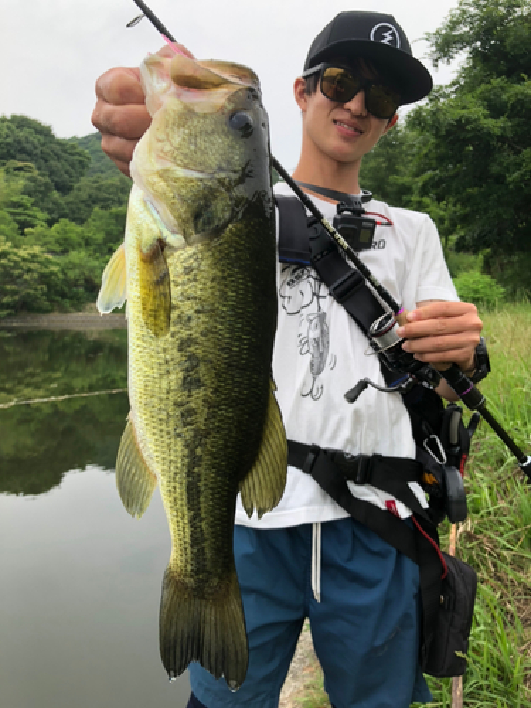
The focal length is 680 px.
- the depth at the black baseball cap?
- 44.2 inches.
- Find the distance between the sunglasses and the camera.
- 44.9 inches.
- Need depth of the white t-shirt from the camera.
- 41.4 inches.
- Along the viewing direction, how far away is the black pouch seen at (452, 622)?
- 41.4 inches.
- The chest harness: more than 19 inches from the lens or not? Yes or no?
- Yes.
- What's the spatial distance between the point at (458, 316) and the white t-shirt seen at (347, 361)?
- 7.4 inches.
